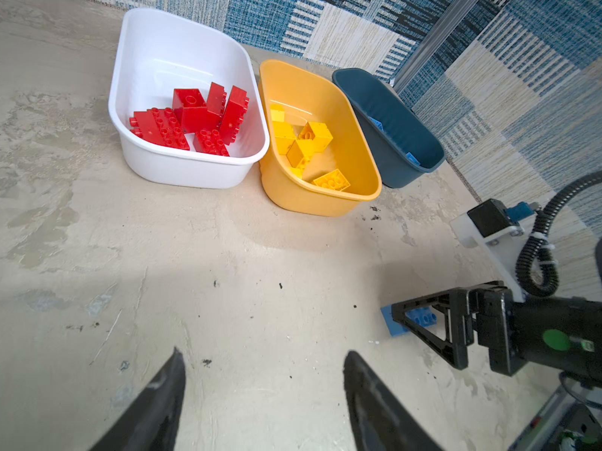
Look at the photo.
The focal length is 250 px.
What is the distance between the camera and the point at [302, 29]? About 57.5 cm
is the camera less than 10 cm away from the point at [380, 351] No
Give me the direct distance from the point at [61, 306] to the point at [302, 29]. About 65.6 cm
